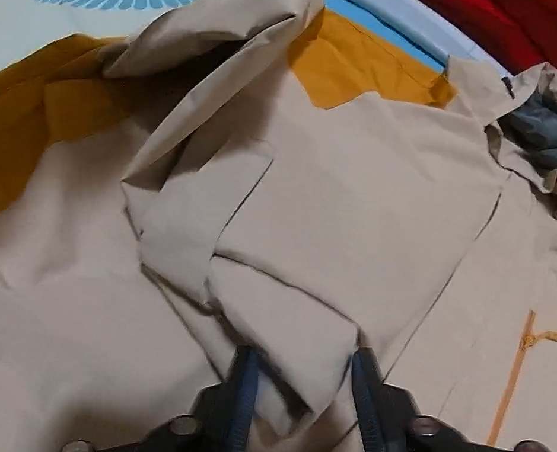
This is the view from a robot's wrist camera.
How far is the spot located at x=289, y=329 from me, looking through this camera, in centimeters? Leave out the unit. 13.0
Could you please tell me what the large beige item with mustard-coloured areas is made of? Fabric
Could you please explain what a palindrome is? A palindrome is a word or phrase that reads the same forwards and backwards, such as "level".
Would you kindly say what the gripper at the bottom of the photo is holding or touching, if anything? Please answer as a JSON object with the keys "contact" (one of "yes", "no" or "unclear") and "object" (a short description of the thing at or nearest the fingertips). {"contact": "unclear", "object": "beige fabric"}
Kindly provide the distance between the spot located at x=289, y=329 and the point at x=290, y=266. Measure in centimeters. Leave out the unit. 2.6
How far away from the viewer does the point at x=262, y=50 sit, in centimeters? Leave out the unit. 13.6
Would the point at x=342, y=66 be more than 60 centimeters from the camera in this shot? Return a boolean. False
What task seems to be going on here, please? Handling or folding cloth
